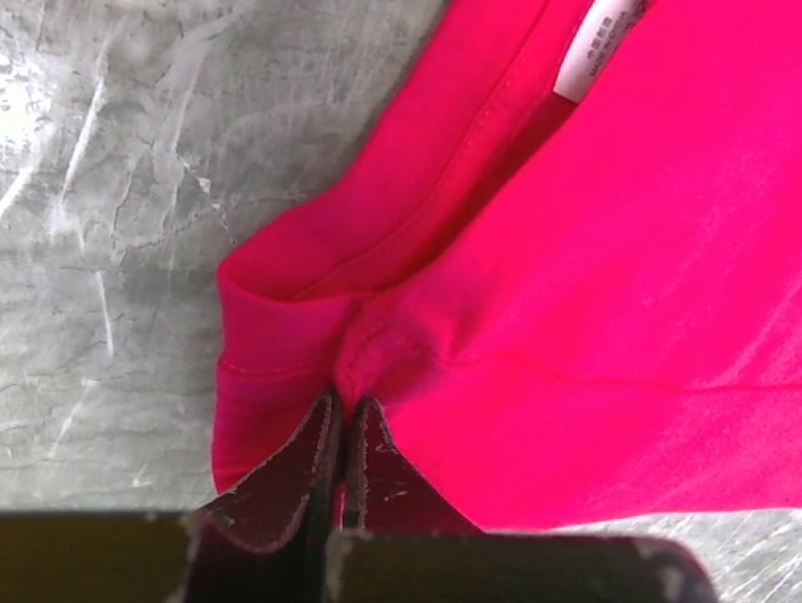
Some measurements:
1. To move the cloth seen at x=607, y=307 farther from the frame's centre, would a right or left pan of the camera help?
Left
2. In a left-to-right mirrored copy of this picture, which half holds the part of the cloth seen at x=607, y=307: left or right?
Left
